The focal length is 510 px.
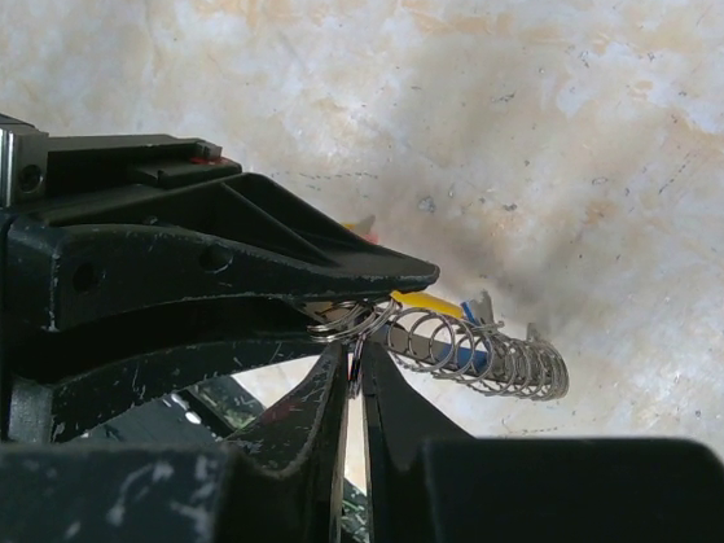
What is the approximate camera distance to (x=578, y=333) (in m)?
0.247

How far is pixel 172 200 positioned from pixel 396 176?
158mm

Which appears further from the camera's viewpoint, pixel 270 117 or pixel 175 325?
pixel 270 117

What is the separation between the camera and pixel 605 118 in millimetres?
234

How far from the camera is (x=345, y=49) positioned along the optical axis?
0.281 m

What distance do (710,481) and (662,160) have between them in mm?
234

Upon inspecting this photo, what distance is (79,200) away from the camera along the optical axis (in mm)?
115

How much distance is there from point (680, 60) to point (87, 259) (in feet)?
0.806

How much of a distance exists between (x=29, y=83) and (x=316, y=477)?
0.433 m

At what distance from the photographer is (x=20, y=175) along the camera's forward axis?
10.6 centimetres

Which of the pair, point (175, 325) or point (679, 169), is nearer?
point (175, 325)

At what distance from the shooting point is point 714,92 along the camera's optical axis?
0.711 feet

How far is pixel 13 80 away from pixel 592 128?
408mm

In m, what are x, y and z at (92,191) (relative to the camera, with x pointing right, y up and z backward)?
(-0.066, 0.020, -0.125)

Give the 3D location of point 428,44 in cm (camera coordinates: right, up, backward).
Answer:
(3.4, 11.7, -26.3)

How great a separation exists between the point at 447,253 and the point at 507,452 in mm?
239

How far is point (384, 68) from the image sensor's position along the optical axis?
0.896 ft

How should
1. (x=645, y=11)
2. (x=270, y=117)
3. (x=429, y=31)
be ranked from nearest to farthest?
(x=645, y=11)
(x=429, y=31)
(x=270, y=117)

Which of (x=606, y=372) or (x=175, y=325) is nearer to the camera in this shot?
(x=175, y=325)

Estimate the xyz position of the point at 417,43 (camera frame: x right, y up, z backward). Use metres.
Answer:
(0.029, 0.119, -0.265)

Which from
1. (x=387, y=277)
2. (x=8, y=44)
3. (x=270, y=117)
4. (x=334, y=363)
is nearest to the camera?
(x=334, y=363)

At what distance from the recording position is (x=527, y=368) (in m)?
0.197

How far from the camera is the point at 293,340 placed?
0.159 meters
